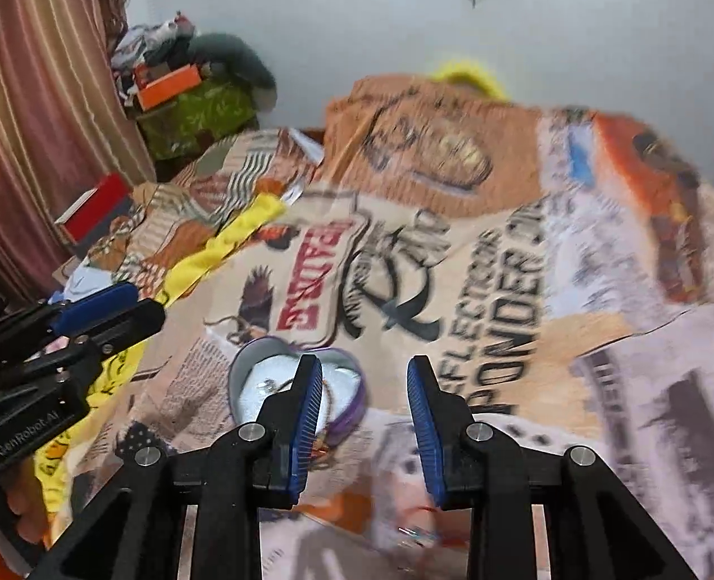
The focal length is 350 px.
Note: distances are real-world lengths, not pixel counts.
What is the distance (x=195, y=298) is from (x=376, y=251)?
0.643 ft

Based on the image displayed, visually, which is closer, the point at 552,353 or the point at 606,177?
the point at 552,353

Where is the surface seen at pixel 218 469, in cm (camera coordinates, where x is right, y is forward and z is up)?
(-3.1, 6.7, -4.1)

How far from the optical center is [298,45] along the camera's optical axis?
1.25 m

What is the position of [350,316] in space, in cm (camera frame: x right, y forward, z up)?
(-0.5, 29.9, -2.3)

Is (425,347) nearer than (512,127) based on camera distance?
Yes

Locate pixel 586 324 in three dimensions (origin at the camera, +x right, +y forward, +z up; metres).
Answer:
(0.175, 0.223, -0.027)

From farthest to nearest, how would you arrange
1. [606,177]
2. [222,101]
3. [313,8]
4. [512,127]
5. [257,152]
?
1. [222,101]
2. [313,8]
3. [257,152]
4. [512,127]
5. [606,177]

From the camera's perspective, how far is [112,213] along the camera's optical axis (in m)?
0.93

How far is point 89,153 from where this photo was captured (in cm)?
123.2

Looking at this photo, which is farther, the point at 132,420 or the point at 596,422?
the point at 132,420

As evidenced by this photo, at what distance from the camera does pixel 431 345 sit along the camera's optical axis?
0.27 metres

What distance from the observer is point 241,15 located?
3.916 feet

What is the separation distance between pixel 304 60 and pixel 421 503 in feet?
5.41

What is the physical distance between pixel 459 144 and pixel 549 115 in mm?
295

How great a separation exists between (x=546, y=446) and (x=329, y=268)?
0.25 m

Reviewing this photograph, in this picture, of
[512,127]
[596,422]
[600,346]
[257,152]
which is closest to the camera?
[596,422]

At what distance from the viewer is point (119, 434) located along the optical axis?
0.25 m

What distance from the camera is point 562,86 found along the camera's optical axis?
0.97 metres

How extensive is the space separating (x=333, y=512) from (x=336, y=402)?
0.08 m

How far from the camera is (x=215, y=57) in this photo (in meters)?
1.17

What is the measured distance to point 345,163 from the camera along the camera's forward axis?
51.9 cm

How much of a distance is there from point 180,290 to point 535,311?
443mm
